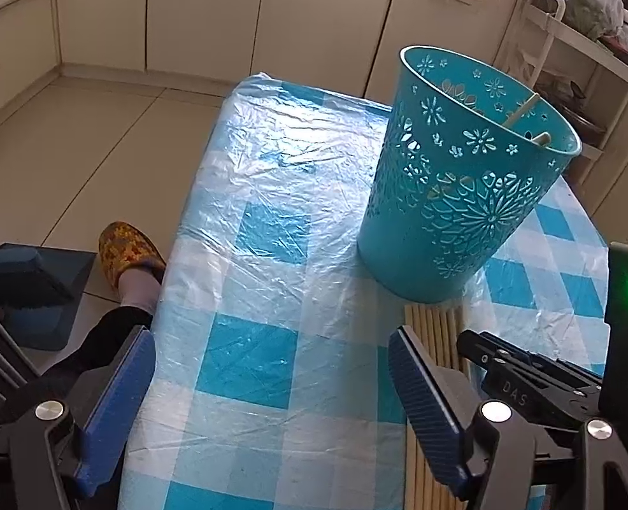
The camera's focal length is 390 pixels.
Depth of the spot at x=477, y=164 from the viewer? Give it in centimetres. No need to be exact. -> 20
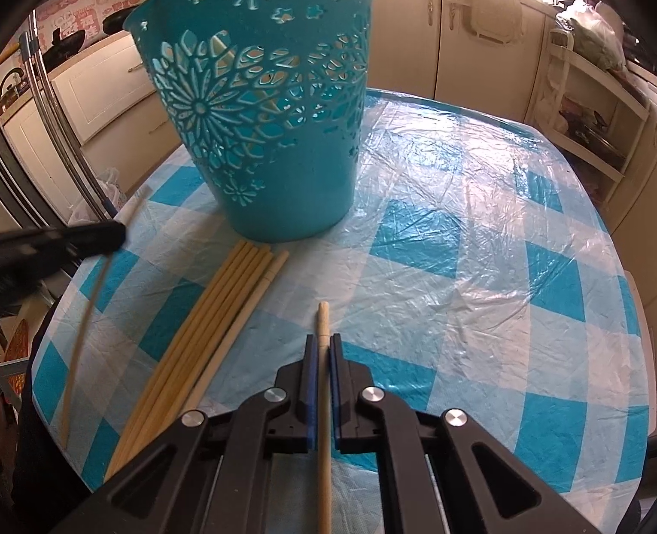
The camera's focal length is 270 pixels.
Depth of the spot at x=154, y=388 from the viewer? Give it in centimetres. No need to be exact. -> 11
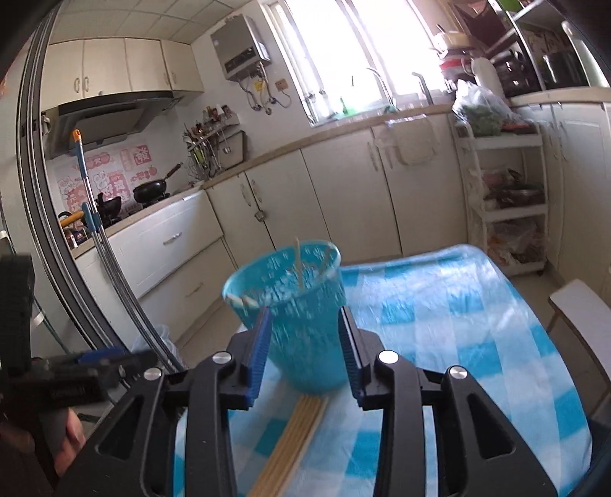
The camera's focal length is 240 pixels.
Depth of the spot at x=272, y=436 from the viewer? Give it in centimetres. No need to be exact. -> 21
